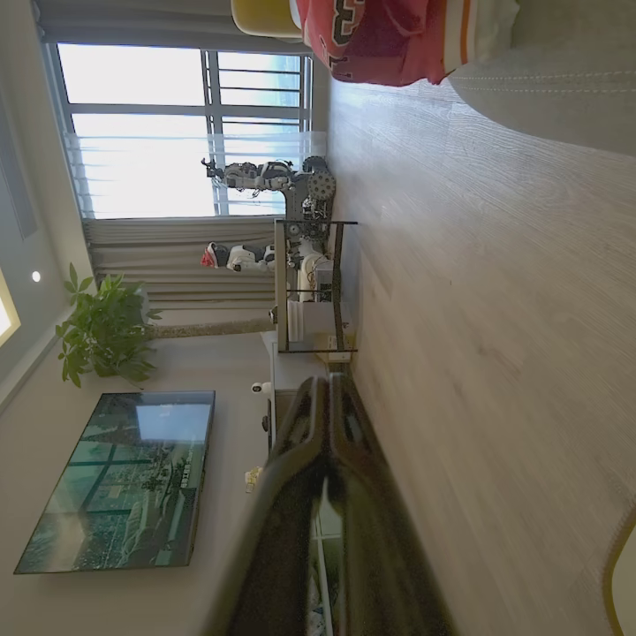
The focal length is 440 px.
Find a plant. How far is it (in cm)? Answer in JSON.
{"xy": [104, 327], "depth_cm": 361.9}
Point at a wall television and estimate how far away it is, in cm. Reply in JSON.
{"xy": [123, 478], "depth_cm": 264.6}
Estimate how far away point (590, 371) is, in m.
0.687
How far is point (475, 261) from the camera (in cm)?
107.0
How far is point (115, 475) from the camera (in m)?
2.661
